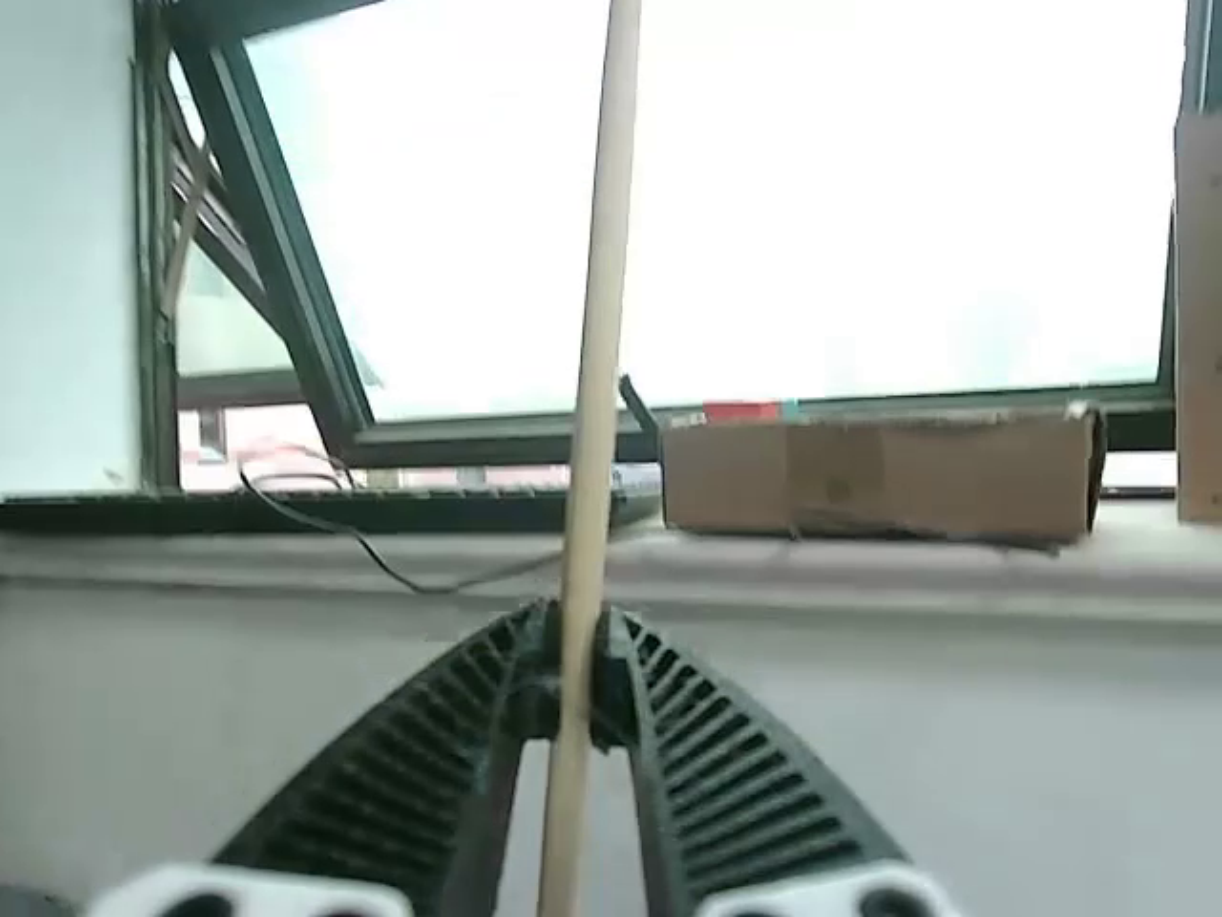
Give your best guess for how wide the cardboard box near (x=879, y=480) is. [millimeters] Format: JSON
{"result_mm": 52}
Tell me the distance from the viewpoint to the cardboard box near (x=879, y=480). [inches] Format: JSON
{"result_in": 14.7}
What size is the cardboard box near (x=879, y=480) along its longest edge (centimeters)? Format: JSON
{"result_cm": 18.7}
